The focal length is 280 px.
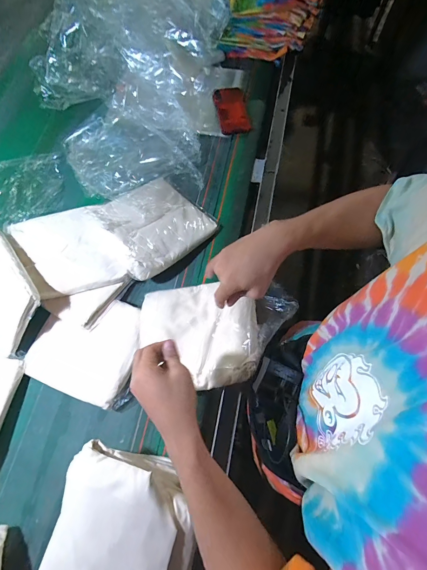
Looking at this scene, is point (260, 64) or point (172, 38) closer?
point (172, 38)

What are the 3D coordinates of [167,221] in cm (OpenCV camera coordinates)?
(-10.3, -14.2, 62.9)

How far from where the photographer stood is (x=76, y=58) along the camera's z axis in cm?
81.5

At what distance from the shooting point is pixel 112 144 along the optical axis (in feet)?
2.42

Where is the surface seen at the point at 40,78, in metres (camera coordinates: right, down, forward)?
(-0.523, -0.622, 0.843)

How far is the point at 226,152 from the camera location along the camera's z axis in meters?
0.74

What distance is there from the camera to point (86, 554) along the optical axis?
0.38 metres

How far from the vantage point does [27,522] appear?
0.50 metres

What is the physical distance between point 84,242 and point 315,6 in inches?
34.10

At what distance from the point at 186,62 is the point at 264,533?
3.263ft

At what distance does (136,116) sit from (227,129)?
243mm

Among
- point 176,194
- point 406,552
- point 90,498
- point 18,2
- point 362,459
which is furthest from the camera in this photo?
point 18,2

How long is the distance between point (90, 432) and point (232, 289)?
1.400 feet

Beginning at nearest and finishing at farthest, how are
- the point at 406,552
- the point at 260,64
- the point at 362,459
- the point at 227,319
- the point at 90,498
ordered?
1. the point at 406,552
2. the point at 362,459
3. the point at 90,498
4. the point at 227,319
5. the point at 260,64

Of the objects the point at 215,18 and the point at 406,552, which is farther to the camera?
the point at 215,18

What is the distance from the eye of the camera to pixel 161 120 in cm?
74.2

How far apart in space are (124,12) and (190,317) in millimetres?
813

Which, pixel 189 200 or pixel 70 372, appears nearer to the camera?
pixel 70 372

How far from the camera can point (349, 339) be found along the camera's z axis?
0.35m

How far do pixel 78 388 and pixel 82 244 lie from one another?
29.7 centimetres

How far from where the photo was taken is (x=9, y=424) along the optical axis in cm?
56.1

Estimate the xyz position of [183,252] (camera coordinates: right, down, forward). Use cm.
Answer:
(-6.8, -7.2, 62.3)

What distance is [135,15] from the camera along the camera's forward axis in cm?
72.6
